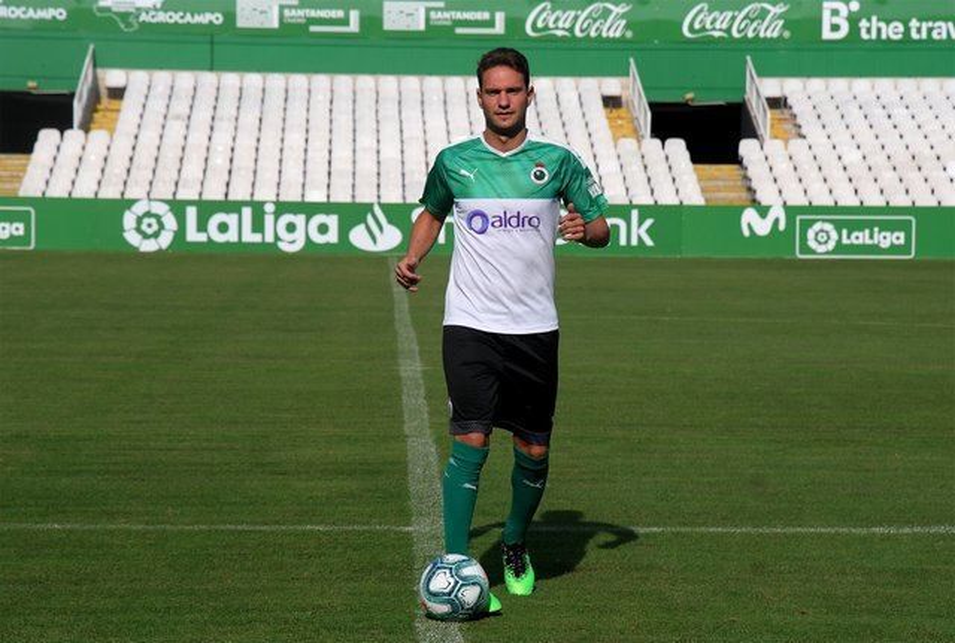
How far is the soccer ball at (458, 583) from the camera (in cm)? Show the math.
Opposite edges: (418, 588), (489, 588)
Real size ≈ 25.2 cm
Apparent size = 489 - 418 = 71 px
Focal length ≈ 1700 px
Distance from the camera = focal length · real size / apparent size = 1700 · 25.2 / 71 = 603.4 cm
